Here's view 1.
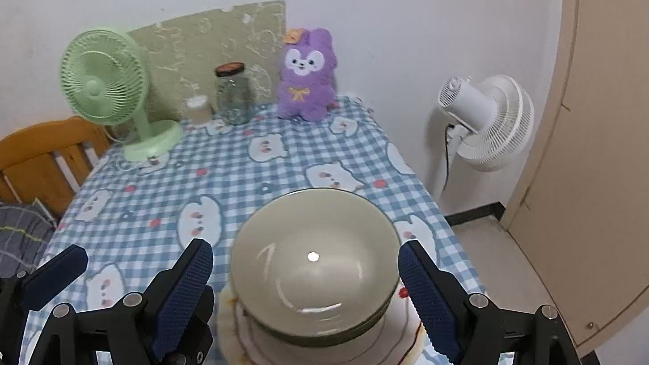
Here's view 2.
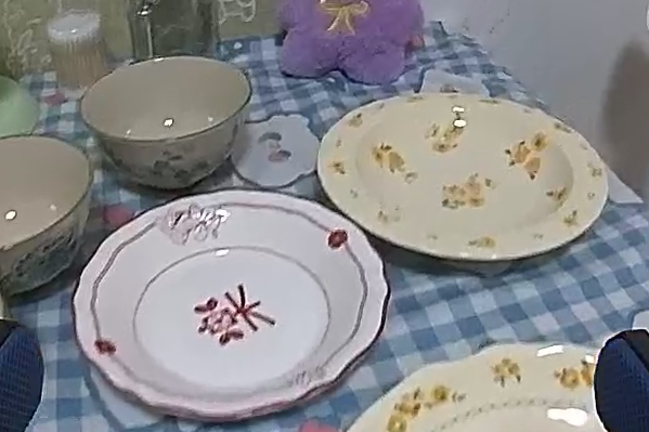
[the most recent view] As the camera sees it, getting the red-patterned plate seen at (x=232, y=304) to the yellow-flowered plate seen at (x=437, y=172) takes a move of 140mm right, 72mm up and 111mm forward.
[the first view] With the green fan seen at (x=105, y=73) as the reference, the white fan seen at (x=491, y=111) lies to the right in the picture.
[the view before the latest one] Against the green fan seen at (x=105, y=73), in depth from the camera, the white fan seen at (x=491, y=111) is farther.
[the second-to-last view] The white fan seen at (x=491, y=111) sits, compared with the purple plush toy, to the right in the photo.
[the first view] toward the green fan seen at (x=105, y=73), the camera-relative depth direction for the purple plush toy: closer
